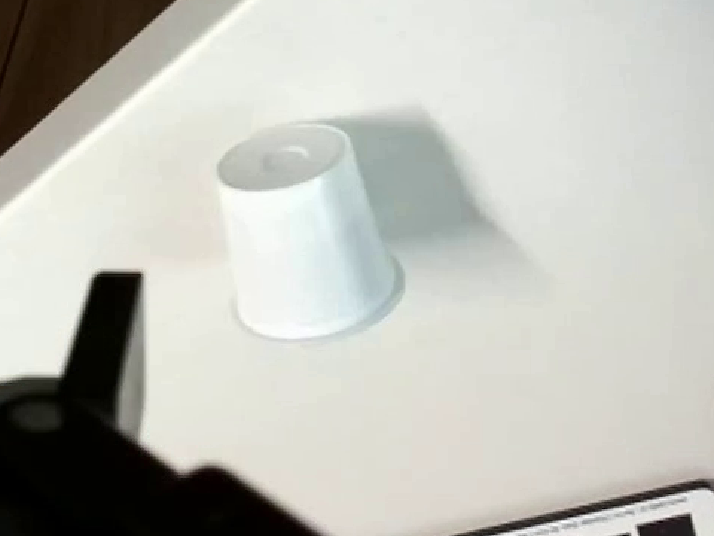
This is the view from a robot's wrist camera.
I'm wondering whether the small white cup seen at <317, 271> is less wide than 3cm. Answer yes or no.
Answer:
No.
